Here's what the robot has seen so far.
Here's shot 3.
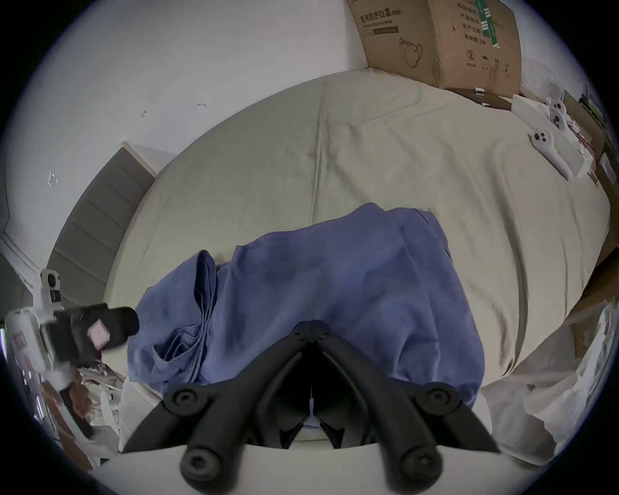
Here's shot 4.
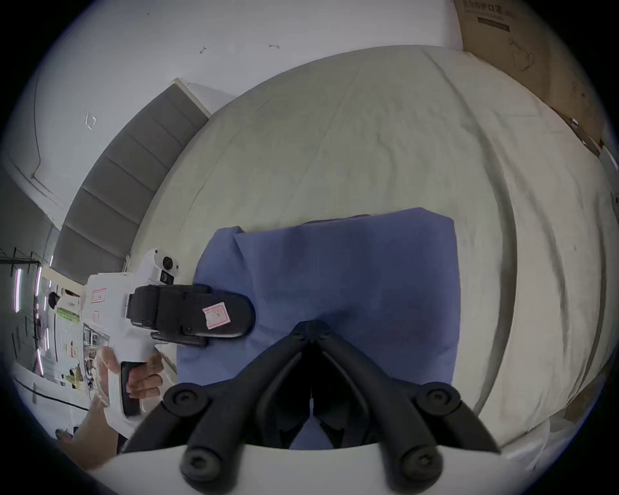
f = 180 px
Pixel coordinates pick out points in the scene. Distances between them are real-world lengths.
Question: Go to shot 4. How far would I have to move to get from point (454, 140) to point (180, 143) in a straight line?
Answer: 1096 millimetres.

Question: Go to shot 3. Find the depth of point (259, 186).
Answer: 277 millimetres.

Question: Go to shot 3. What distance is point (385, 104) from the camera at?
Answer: 303 millimetres.

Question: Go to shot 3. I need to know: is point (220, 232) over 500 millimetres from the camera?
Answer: No.

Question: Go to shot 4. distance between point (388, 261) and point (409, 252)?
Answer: 17 millimetres.

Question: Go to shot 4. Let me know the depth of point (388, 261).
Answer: 124 millimetres.

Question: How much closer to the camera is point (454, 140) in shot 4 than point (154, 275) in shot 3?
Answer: 142 millimetres.

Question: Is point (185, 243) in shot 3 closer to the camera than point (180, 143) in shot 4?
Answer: Yes.

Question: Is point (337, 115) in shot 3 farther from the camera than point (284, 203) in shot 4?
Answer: Yes.

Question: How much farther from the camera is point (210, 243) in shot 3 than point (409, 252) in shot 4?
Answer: 135 millimetres.

